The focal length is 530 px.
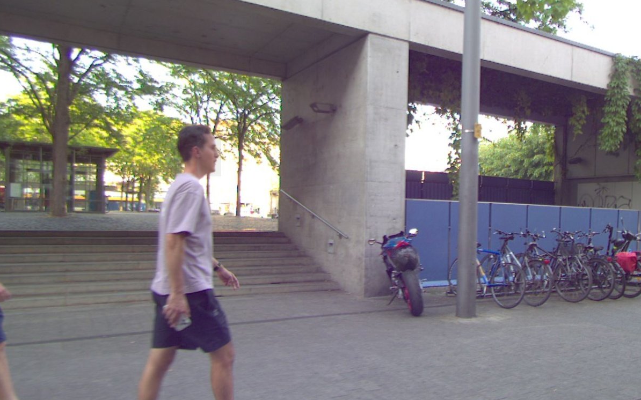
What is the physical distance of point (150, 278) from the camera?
115 inches

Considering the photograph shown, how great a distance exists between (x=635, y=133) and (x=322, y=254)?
8230 millimetres

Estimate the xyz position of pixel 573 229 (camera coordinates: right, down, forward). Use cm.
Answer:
(557, 61, 1104)

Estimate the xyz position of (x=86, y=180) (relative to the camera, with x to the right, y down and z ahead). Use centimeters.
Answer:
(-1664, -127, 4068)

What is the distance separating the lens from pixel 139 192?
10.00 feet

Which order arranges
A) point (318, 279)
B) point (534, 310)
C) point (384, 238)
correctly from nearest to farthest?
1. point (534, 310)
2. point (384, 238)
3. point (318, 279)

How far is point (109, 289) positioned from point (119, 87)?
25.0 m

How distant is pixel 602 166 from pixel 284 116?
9540 mm

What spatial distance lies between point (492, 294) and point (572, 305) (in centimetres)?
121

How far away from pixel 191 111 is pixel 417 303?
40737 millimetres

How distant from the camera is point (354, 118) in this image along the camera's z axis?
351 inches

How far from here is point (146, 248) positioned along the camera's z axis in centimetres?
292

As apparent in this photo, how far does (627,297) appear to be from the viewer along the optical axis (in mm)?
8327

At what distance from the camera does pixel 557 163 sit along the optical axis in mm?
15880

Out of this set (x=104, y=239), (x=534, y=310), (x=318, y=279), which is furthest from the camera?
(x=104, y=239)

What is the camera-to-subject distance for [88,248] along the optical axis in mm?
9382

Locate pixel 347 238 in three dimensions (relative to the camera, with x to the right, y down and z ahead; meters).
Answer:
(0.46, 0.65, 9.06)

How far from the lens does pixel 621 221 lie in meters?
11.8

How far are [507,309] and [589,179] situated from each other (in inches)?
385

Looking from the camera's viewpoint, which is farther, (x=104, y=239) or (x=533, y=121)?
(x=533, y=121)

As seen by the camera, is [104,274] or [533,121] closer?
[104,274]

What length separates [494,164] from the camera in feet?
121

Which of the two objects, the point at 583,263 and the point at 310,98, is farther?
the point at 310,98
